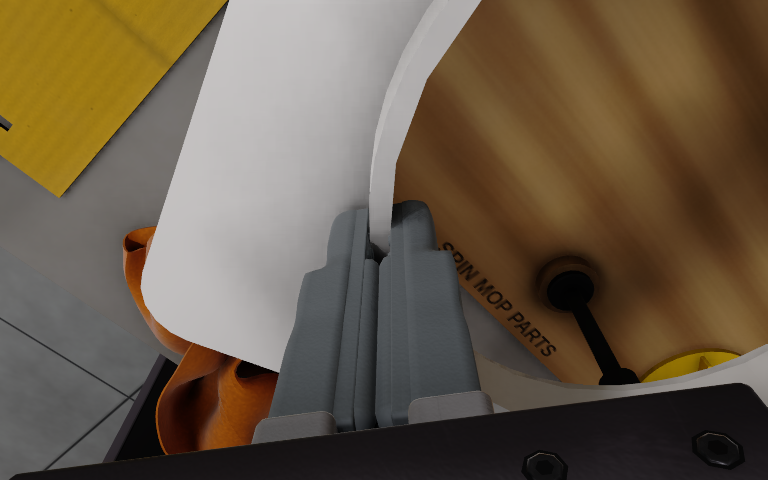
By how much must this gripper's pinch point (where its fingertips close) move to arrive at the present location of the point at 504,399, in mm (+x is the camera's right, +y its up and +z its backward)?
(36, -48, -14)

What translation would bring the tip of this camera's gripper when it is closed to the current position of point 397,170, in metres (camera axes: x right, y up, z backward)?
(0.007, 0.045, -0.173)

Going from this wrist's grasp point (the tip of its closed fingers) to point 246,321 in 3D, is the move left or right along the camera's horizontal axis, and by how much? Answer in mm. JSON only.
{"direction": "left", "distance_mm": 46}

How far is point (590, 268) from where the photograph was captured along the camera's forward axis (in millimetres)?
349

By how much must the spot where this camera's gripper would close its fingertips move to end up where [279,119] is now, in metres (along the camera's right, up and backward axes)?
(-0.029, 0.034, 0.013)

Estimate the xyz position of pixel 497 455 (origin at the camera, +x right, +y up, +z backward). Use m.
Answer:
(0.013, -0.024, -0.060)

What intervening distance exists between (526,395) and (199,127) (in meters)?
0.130

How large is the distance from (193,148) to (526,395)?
0.128 m

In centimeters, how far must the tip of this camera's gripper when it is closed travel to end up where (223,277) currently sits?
5.3

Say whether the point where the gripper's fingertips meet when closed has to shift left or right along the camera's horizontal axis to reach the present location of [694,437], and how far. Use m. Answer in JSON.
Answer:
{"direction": "right", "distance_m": 0.032}

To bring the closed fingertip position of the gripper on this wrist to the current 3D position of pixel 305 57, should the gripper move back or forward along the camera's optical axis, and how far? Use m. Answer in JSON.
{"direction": "back", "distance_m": 0.021}

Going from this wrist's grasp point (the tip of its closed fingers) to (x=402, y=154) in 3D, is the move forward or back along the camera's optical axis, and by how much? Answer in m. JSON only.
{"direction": "forward", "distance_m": 0.167}

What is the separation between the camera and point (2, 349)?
1481 mm

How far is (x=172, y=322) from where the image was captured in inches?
6.80

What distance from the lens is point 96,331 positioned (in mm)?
1449

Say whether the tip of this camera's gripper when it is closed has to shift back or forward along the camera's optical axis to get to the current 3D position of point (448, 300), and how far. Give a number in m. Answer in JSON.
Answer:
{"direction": "back", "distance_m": 0.051}

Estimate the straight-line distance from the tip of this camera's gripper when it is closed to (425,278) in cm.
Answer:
4.5

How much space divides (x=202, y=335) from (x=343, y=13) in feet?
0.360

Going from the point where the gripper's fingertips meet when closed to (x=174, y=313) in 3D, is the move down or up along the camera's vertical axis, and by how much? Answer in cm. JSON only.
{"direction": "down", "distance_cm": 2.1}

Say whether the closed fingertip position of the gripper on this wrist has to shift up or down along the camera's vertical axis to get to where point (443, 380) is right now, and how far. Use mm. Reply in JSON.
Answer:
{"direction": "down", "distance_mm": 20}
